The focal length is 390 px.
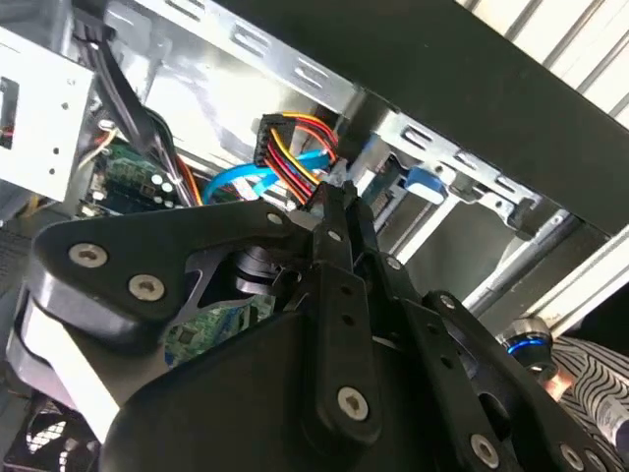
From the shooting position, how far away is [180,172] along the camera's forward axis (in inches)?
10.13

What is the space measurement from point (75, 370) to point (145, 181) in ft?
0.921

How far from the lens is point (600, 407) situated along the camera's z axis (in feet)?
2.159

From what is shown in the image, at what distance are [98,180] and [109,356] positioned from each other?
296 millimetres

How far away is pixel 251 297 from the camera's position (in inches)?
4.26

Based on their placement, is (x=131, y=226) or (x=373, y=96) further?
(x=373, y=96)

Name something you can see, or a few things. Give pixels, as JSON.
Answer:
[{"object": "black power plug", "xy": [266, 139]}]

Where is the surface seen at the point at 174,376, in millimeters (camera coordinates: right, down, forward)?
(-22, 23, 62)

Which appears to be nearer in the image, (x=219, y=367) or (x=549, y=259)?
(x=219, y=367)

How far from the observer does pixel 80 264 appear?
68 millimetres

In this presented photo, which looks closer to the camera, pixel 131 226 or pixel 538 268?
pixel 131 226

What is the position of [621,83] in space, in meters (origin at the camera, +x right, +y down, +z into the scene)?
(0.247, -0.121, 0.308)

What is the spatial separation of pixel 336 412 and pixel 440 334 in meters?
0.042

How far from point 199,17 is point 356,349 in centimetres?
11.3

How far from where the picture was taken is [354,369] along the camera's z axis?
7.0 centimetres

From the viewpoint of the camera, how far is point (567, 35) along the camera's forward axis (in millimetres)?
288

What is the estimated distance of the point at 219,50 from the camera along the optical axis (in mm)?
284

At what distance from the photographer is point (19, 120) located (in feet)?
0.478
